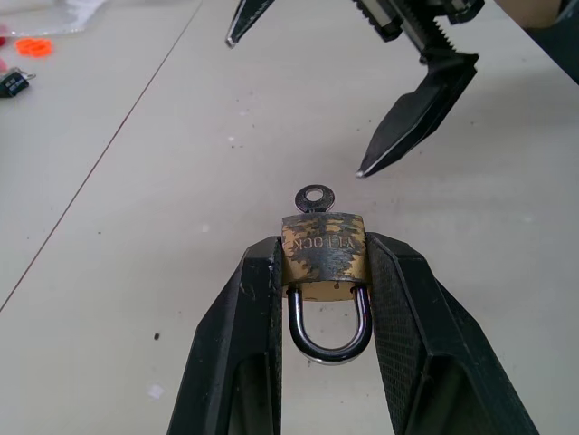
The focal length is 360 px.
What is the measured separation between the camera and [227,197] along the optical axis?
0.232 meters

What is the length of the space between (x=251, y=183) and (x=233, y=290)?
17.1 cm

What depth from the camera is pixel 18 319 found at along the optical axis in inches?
7.22

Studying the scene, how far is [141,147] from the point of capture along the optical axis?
277 millimetres

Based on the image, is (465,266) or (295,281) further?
(465,266)

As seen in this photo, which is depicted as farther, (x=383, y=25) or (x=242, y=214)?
(x=242, y=214)

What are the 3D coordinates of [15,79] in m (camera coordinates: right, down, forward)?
(-0.269, -0.138, 0.347)

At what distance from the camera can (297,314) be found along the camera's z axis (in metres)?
0.089

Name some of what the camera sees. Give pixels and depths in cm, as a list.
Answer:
- brass padlock [323,250]: 9.1 cm
- key [313,198]: 11.7 cm

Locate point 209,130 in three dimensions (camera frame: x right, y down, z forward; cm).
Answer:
(-6.4, -7.0, 28.5)

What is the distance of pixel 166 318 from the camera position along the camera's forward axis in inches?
6.96

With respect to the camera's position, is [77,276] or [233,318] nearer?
[233,318]

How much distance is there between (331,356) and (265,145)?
0.673 feet

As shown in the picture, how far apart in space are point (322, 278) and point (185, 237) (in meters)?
0.142

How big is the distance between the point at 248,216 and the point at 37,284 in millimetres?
124

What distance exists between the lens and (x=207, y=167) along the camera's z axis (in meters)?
0.254

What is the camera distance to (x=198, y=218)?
0.724 feet

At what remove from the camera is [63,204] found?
0.239 m
